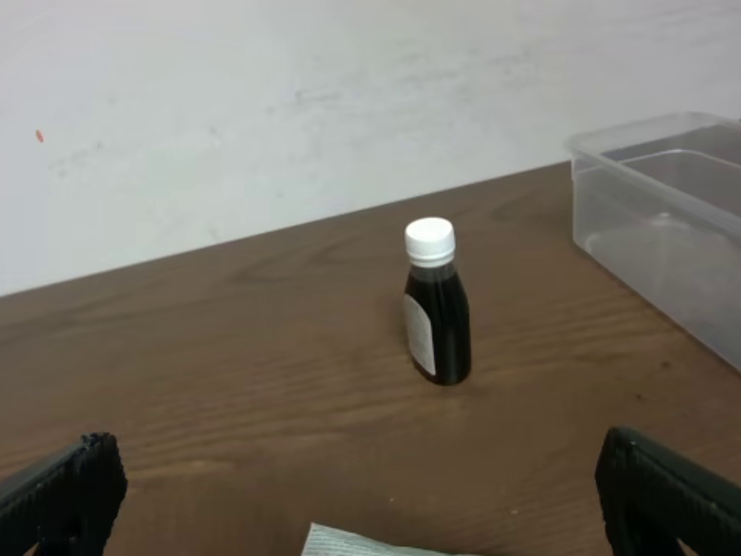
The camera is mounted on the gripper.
The scene depth at the container at (655, 218) is 0.350 meters.
The scene depth at the bottle is 0.313 meters.
Relative to the jaws, the side-to-side position of the container at (655, 218) is 0.216 meters right.
To bring the tool in line with the bottle, nudge it right.
